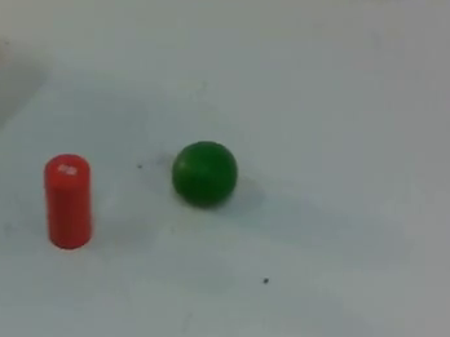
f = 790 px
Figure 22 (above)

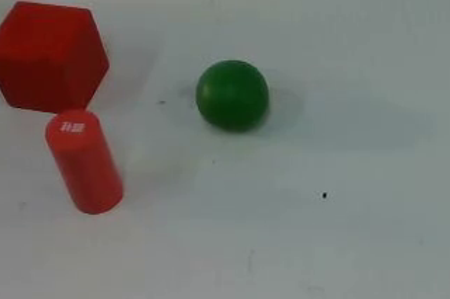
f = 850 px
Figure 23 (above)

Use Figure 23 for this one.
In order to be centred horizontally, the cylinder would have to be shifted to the right.
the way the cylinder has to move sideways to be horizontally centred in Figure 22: right.
